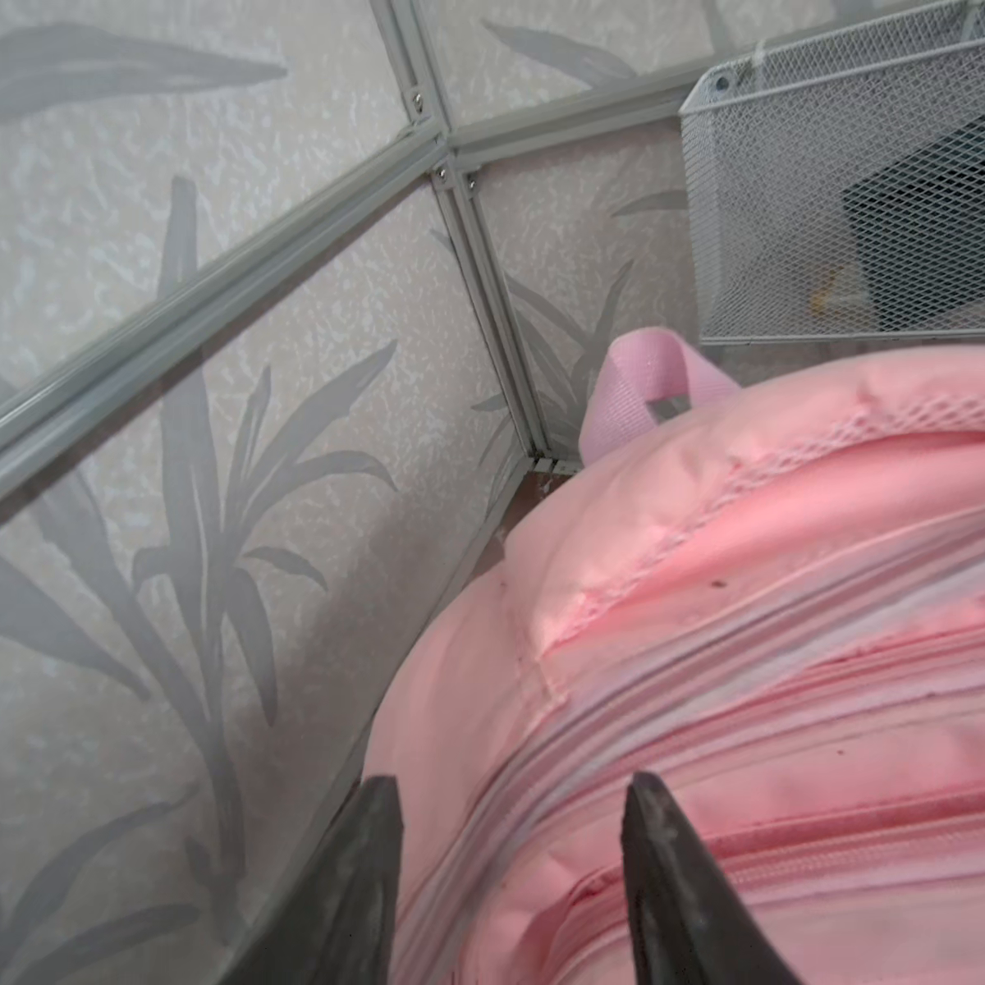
### Lateral offset, tool tip to the pink backpack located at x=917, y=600?
Just about 85 mm right.

### What's the end-effector-frame vertical offset between the gripper's line and the pink backpack?
17 mm up.

### How much does the wrist need to advance for the fingertips to be even with the pink backpack?
That'd be 31 mm.

